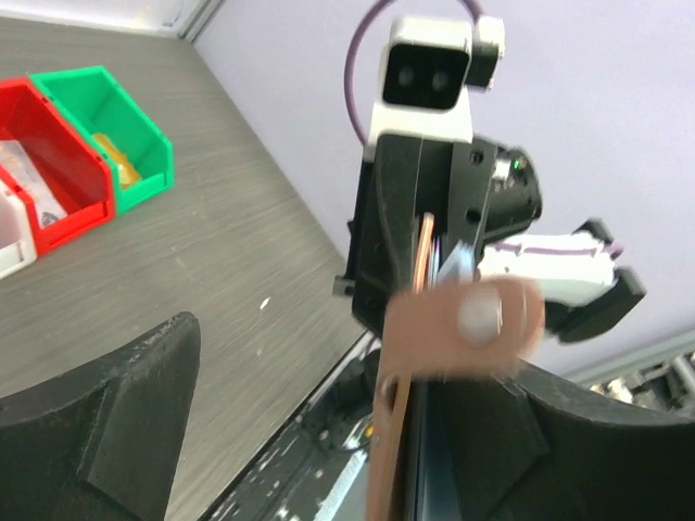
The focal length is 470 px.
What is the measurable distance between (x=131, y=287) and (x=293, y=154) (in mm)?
507

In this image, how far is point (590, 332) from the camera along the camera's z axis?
1.708 feet

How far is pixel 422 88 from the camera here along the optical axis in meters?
0.251

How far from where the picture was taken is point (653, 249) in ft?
2.573

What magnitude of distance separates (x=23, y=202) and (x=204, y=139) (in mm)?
434

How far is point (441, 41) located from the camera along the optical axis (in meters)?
0.233

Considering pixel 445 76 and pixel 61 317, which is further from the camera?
pixel 61 317

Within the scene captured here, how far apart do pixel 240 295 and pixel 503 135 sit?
20.36 inches

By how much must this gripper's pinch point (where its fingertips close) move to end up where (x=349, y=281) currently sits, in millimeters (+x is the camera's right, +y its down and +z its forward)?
(12, -7, 120)

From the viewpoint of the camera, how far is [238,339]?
0.660 metres

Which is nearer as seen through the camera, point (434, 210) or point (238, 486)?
point (434, 210)

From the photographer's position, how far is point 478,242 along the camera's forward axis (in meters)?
0.229

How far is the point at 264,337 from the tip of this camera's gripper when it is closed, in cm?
56.9

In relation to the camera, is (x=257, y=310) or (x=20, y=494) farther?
(x=257, y=310)

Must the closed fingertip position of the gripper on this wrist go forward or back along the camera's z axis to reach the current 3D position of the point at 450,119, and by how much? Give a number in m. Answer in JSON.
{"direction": "forward", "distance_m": 0.107}

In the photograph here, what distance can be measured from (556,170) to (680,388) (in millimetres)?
539

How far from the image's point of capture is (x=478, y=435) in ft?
0.339

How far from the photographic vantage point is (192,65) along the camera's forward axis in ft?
3.063

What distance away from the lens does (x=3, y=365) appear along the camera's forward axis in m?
0.424

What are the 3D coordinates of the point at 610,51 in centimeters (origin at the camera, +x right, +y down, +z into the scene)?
(39.4, -31.4, 72.4)

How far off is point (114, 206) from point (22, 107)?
0.151 meters

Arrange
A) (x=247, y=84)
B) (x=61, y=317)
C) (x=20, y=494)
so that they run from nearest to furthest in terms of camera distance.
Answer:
(x=20, y=494)
(x=61, y=317)
(x=247, y=84)

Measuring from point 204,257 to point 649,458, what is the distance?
2.242 ft

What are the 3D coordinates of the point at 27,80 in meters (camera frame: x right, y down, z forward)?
(-0.367, -0.207, 0.514)

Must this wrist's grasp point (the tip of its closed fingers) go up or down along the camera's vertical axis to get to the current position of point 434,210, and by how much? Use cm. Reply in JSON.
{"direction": "up", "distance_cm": 4.5}

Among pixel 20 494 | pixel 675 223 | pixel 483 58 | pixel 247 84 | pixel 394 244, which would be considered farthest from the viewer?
pixel 247 84

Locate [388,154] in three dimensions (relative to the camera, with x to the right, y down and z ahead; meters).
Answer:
(0.020, -0.053, 0.237)
